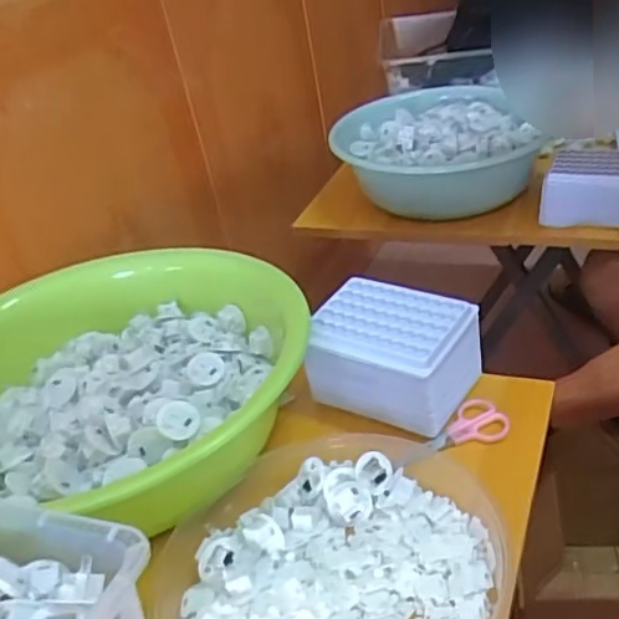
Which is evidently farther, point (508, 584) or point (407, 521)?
point (407, 521)

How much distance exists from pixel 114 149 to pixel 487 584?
2.776 feet

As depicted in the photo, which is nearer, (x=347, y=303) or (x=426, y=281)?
(x=347, y=303)

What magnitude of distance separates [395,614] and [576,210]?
0.551 metres

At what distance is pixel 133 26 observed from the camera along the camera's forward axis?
87.6cm

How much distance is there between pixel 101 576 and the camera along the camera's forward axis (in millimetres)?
378

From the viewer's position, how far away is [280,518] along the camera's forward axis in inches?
20.08

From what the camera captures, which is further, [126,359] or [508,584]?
[126,359]

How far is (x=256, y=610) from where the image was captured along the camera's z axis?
17.42 inches

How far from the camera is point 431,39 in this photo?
1.230 m

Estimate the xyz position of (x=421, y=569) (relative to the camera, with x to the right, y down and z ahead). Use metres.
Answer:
(0.077, 0.180, 0.463)

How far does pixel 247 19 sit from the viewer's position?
105.1cm

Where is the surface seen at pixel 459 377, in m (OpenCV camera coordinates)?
(0.132, 0.060, 0.595)

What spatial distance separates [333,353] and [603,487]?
59.0 centimetres

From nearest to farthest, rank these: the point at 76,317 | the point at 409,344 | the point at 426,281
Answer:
the point at 409,344 → the point at 76,317 → the point at 426,281

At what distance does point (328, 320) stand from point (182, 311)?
0.185 meters

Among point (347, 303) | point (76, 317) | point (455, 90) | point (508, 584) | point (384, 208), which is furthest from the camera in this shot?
point (455, 90)

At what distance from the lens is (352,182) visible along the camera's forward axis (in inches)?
36.82

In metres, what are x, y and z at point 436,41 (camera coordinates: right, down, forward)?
(0.229, -0.475, 1.246)

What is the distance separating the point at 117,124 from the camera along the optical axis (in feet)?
3.363

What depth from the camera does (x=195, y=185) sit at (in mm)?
1235

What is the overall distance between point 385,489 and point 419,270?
126.5 centimetres

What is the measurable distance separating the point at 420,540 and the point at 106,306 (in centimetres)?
39.0
